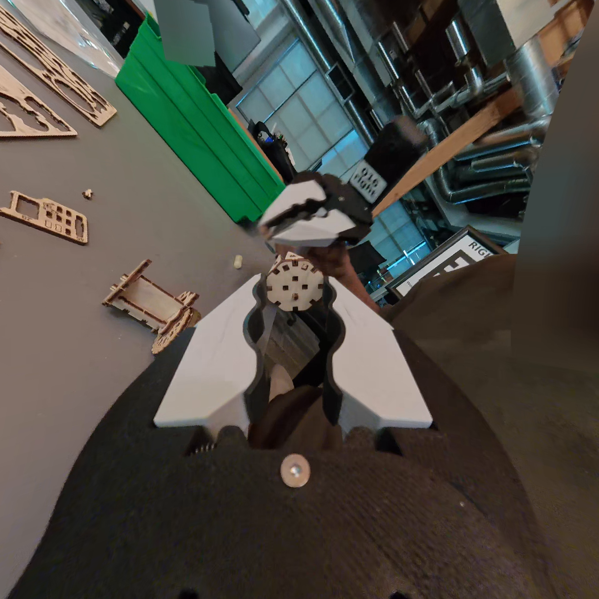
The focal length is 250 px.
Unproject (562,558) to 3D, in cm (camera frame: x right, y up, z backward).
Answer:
(14.0, -13.9, -13.4)

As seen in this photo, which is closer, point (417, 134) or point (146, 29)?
point (417, 134)

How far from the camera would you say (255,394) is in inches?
2.81

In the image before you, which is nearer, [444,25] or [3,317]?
[3,317]

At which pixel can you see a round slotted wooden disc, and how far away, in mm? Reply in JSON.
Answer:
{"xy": [294, 287], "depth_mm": 140}

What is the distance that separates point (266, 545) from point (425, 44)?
15.998ft

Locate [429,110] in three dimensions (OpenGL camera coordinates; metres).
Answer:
(1.883, 2.734, -3.643)

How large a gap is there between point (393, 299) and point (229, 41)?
615.3 cm

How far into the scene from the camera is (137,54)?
359 millimetres

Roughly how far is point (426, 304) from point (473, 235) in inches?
23.16

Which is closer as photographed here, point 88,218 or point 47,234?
point 47,234

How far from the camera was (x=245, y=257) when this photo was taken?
0.389 m

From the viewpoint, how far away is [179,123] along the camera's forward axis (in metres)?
0.391

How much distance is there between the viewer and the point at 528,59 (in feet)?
6.052

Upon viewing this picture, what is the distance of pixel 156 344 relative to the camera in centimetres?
15.0

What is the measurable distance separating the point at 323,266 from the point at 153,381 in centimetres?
25.9

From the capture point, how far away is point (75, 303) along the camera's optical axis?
0.133 meters

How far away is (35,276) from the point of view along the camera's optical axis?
12.5 cm
